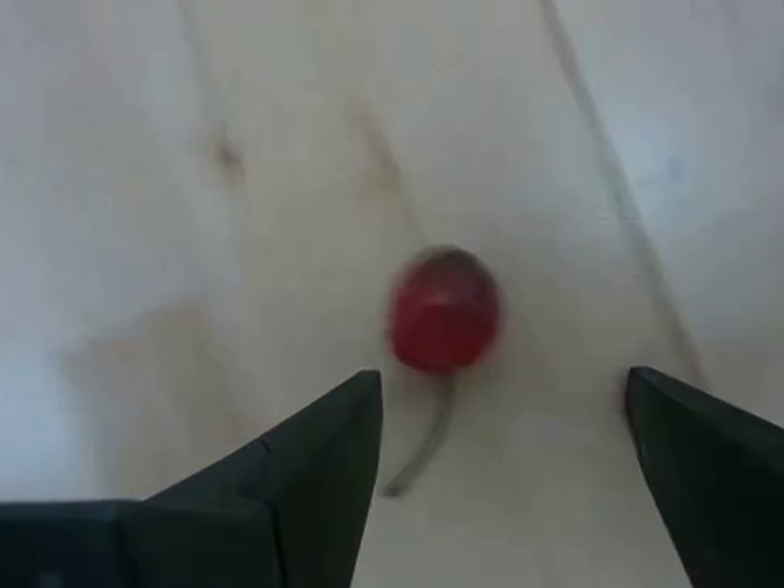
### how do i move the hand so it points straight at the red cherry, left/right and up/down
0.5 in left; 0.7 in up

